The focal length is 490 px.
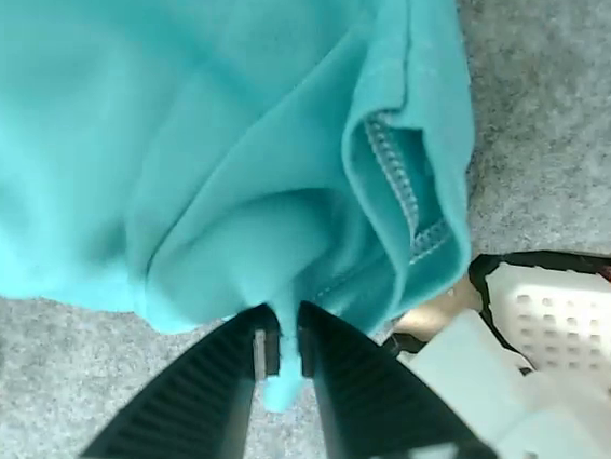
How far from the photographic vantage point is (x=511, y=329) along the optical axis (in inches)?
7.58

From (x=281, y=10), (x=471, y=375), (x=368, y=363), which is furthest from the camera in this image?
(x=471, y=375)

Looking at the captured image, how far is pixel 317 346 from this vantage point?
11.5cm

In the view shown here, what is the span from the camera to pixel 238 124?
0.14 m

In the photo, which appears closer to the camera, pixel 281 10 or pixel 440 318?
pixel 281 10

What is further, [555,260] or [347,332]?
[555,260]

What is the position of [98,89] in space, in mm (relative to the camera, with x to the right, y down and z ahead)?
(-55, -37, 132)

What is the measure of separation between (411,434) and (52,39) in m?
0.12

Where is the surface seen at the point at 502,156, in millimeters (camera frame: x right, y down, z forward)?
(71, -26, 174)

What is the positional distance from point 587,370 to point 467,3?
0.16 metres

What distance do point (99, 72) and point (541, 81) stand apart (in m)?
0.14

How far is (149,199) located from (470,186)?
4.41 inches

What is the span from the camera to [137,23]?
0.416ft

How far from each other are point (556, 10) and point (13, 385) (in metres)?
0.23

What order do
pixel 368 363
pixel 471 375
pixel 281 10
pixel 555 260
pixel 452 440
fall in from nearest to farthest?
pixel 452 440, pixel 368 363, pixel 281 10, pixel 471 375, pixel 555 260

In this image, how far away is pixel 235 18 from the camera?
0.13 m

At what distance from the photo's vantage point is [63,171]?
0.451 ft

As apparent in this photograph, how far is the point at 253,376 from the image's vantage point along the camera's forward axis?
0.363 ft

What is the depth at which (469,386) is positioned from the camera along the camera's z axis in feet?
0.57

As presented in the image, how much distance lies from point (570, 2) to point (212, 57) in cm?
11.2

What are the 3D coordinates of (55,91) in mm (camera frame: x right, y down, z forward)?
(-66, -36, 130)

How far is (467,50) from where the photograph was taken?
15.4 centimetres

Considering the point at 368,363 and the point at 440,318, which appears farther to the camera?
the point at 440,318
